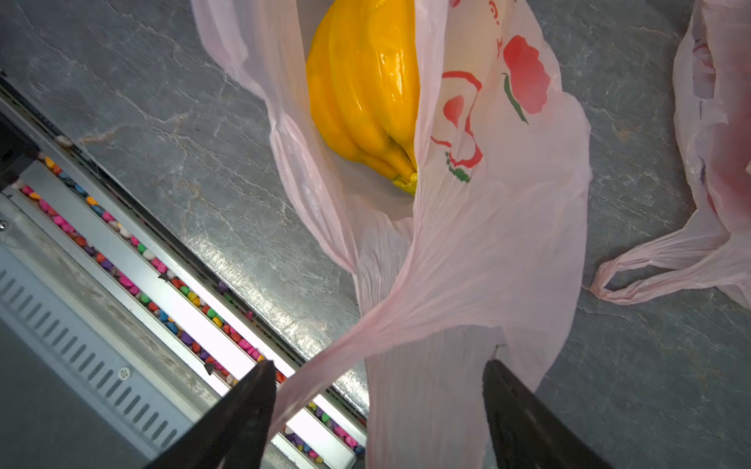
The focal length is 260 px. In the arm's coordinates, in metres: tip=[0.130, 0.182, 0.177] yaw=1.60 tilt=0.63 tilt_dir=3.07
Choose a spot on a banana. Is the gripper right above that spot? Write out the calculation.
Banana: pixel (366, 129)
Where the gripper would land: (366, 312)
Offset right in the picture ~ -0.005 m
Offset up in the picture ~ 0.130 m
Picture right, in the arm's axes = (cos(yaw), sin(yaw)) = (cos(1.60), sin(1.60)) = (-0.029, 1.000)
Picture up, in the arm's axes = (-sin(yaw), cos(yaw)) = (-1.000, -0.029)
Move = offset right * picture right + offset up * picture up = -0.005 * (-0.029, 1.000) + 0.130 * (-1.000, -0.029) = (-0.130, -0.009) m
Goal = tip + move = (0.130, 0.182) + (-0.130, -0.009) = (0.000, 0.173) m
Distance to move = sqrt((-0.130)**2 + (-0.009)**2) = 0.130 m
Lined up (within 0.02 m)? 0.130 >= 0.02, so no
